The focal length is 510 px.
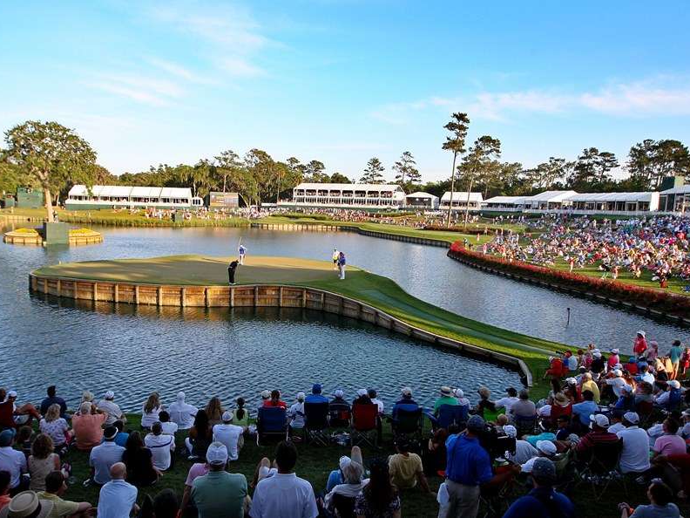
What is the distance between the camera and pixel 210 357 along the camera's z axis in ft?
71.7

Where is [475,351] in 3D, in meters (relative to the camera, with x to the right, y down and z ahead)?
(5.88, 4.22, 23.46)

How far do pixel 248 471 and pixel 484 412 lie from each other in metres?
6.31

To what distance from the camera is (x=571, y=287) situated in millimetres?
40743

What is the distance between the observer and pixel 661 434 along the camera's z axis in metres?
9.85

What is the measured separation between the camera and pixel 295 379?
19653 mm

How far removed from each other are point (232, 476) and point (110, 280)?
3012 centimetres

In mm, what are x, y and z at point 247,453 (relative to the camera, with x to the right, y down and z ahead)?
(-2056, 4092, 10701)

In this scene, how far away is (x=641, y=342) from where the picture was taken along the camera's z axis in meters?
20.2

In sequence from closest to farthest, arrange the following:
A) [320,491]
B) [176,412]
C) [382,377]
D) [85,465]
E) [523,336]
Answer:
[320,491]
[85,465]
[176,412]
[382,377]
[523,336]

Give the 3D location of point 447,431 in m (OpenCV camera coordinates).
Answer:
(2.00, 3.39, 10.14)

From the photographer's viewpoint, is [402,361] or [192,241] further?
[192,241]

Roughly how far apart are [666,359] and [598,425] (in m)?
11.1

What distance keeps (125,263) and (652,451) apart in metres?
38.3

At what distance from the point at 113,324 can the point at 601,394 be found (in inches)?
896

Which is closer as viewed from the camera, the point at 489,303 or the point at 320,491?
the point at 320,491

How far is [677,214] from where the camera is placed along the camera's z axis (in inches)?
3006

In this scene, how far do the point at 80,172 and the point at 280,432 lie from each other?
79.4m

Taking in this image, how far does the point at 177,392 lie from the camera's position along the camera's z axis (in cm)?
1784

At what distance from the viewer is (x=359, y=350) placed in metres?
24.2

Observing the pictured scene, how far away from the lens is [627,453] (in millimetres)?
8823

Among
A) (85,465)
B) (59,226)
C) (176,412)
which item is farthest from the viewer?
(59,226)

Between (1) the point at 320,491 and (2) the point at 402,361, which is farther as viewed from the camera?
(2) the point at 402,361
